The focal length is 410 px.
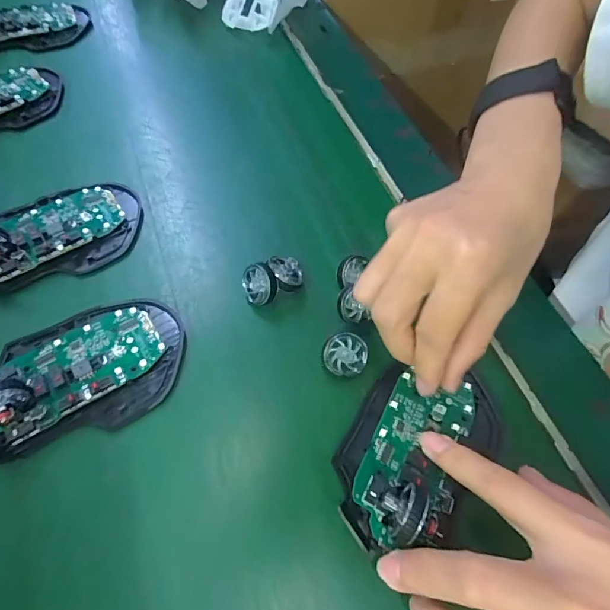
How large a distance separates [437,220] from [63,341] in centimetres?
21.5

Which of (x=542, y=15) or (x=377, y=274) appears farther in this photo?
(x=542, y=15)

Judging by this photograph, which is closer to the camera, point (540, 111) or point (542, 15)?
point (540, 111)

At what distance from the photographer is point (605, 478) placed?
9.93 inches

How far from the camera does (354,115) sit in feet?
1.178

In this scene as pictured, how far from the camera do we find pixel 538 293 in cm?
28.8

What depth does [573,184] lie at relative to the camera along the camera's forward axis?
878 mm

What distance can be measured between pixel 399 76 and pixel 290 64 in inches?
11.00

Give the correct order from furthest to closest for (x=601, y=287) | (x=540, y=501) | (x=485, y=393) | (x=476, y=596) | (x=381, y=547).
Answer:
(x=601, y=287) > (x=485, y=393) > (x=381, y=547) > (x=540, y=501) > (x=476, y=596)

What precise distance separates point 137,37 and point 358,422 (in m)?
0.432

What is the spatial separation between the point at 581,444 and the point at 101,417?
28.1cm

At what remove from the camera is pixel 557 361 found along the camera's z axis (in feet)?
0.911

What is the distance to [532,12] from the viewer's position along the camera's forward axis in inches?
12.60

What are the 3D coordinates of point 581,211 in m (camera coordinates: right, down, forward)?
(0.580, -0.199, 0.893)

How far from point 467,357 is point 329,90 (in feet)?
0.924

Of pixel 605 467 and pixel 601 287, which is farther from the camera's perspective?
pixel 601 287

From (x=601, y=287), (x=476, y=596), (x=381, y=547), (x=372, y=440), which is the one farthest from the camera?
(x=601, y=287)

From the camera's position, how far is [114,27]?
1.338ft

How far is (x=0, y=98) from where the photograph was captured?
326 mm

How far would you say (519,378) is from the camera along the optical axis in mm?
261

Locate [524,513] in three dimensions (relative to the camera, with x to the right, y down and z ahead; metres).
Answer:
(0.090, 0.086, 0.179)

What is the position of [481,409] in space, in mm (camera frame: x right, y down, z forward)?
(101, 60, 246)

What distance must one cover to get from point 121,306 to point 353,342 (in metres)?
0.144
